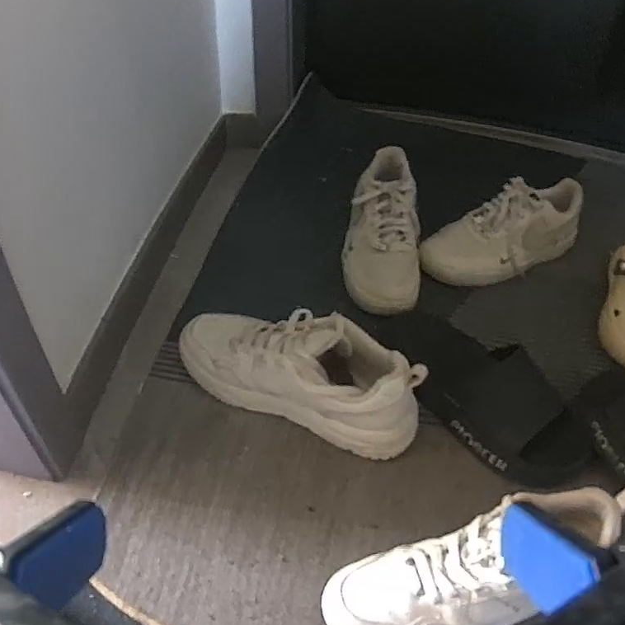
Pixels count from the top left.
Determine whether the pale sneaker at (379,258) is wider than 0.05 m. yes
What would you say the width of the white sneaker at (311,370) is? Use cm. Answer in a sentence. A grasp on the white sneaker at (311,370) requires a jaw opening of about 11.6 cm.
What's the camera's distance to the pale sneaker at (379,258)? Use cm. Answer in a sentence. Seen from the camera, the pale sneaker at (379,258) lies at a depth of 79.4 cm.
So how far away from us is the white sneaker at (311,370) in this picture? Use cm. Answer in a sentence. The camera is separated from the white sneaker at (311,370) by 62.8 cm.
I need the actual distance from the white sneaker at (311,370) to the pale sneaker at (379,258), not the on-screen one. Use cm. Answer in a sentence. The white sneaker at (311,370) and the pale sneaker at (379,258) sit about 23.9 cm from each other.
